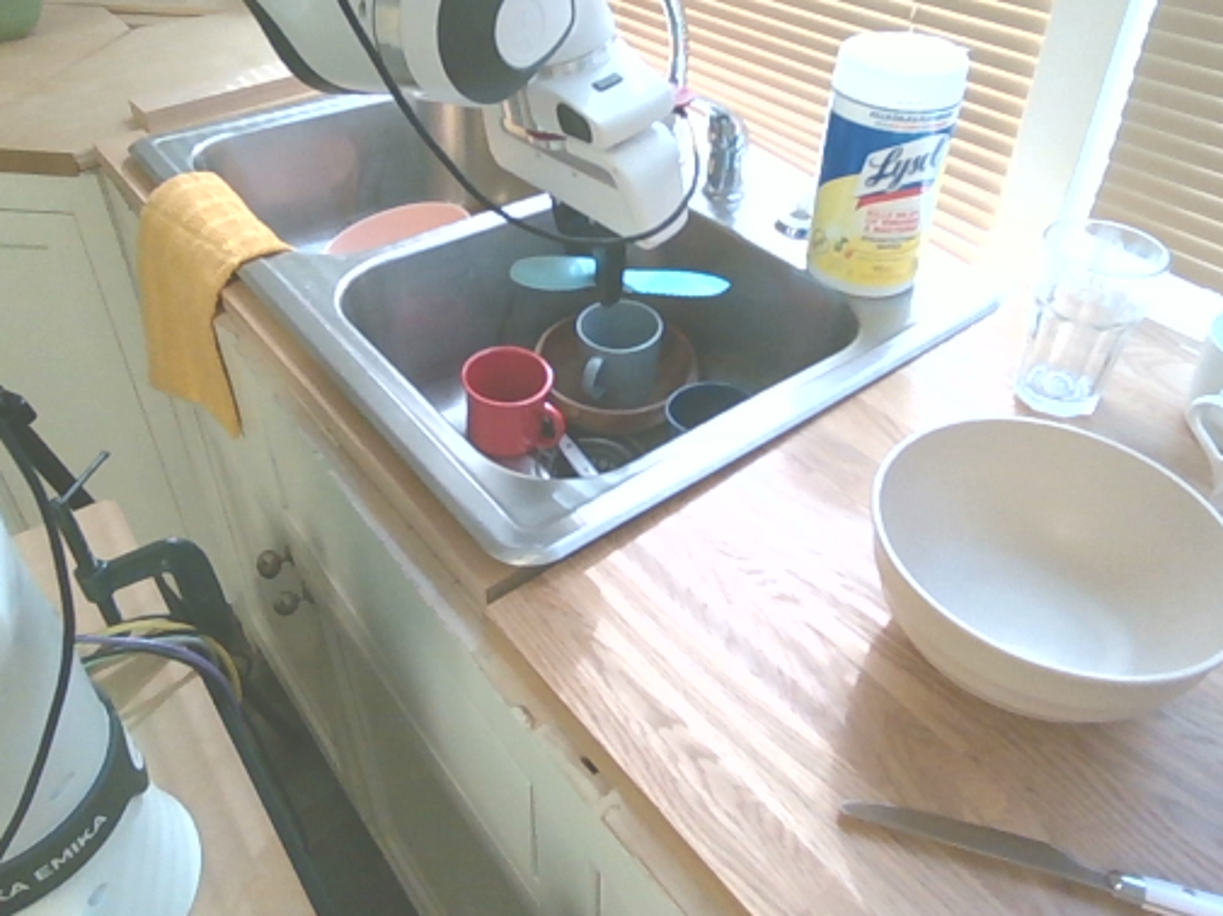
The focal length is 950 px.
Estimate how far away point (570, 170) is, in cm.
67.6
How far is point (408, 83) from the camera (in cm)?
53.8
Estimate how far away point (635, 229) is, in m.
0.645
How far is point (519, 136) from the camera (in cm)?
71.2
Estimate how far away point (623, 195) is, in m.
0.634
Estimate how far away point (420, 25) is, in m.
0.504
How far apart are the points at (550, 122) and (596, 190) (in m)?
0.063
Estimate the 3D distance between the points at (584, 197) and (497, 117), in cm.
10.5
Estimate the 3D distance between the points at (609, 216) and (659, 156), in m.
0.071
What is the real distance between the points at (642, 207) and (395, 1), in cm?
20.0
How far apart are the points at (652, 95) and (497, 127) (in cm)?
17.2
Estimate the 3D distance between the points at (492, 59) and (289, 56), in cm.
14.2
